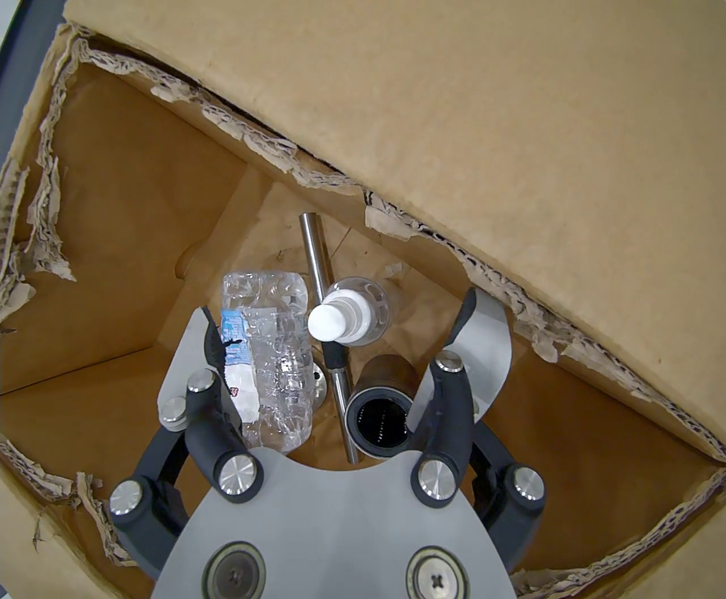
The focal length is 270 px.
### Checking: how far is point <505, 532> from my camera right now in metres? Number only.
0.061

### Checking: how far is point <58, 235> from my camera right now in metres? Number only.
0.146

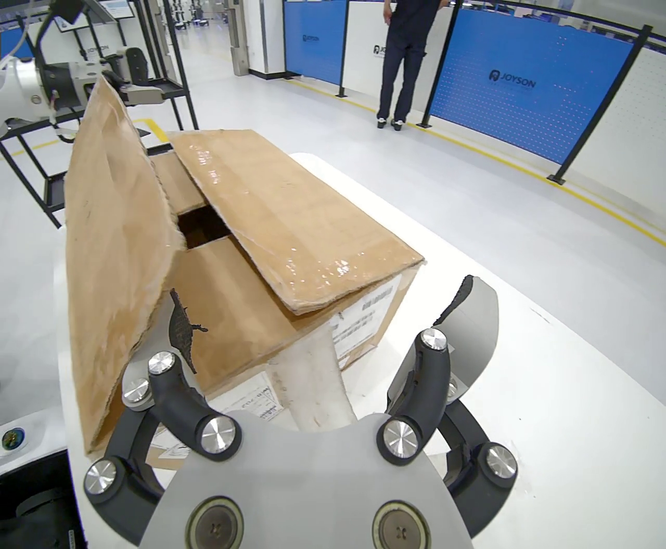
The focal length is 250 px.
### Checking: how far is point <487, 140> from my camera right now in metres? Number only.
2.217

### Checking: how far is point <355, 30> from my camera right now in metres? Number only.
2.709

